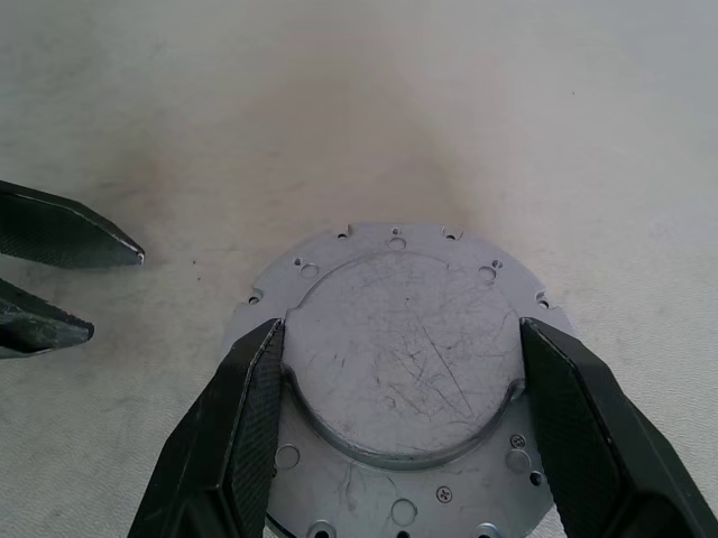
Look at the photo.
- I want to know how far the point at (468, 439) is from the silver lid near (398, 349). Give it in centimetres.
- Around 2.3 cm, point to point.
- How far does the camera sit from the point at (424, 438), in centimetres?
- Its depth is about 8.4 cm.
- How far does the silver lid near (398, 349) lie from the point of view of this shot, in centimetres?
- Approximately 9.6 cm.
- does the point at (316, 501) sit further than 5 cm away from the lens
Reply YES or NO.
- YES
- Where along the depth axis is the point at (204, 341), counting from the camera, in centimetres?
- About 14.2 cm.
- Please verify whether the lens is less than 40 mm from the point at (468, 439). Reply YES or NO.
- NO
